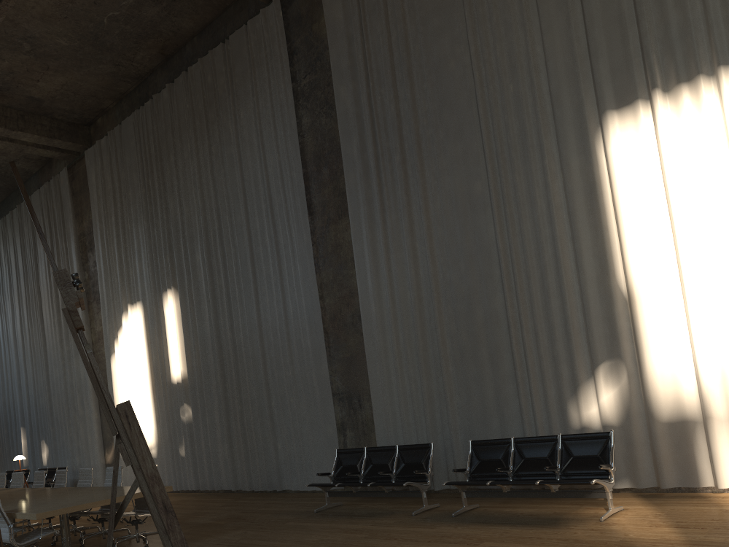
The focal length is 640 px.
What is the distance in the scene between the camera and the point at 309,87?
453 inches

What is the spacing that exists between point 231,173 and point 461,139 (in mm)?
5204

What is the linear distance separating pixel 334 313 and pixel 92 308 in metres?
8.82

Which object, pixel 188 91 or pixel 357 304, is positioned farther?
pixel 188 91

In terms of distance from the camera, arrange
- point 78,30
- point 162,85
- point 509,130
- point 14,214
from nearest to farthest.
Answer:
point 509,130, point 78,30, point 162,85, point 14,214

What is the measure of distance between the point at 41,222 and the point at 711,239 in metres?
17.4

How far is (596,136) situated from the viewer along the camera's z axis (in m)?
7.87

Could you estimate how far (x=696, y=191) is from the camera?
23.1 feet

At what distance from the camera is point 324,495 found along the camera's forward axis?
10.4 m

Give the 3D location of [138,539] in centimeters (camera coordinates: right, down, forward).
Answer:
(-291, 340, 786)

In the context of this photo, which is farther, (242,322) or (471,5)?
(242,322)

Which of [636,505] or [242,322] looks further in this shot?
[242,322]

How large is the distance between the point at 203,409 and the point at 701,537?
9975 millimetres

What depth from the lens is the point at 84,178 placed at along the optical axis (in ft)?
56.4

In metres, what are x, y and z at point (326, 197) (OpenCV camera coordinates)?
(-0.65, -1.27, 11.09)

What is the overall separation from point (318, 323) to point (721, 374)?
615 cm

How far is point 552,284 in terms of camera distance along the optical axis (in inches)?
317

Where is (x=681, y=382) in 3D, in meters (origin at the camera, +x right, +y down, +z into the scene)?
(3.47, 1.19, 6.92)

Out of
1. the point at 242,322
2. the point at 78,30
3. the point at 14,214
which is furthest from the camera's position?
the point at 14,214

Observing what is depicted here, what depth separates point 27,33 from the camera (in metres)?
13.1

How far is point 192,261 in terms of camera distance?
43.8 feet

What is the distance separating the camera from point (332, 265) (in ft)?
35.7

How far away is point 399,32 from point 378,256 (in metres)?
3.26
